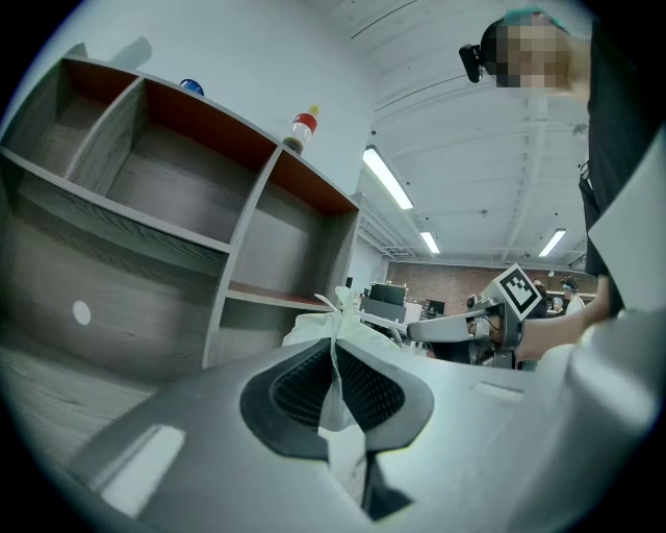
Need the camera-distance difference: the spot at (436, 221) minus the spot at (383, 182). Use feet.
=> 3.5 ft.
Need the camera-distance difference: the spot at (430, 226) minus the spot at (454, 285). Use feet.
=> -2.5 ft.
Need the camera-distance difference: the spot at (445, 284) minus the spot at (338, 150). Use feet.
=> 11.7 ft.
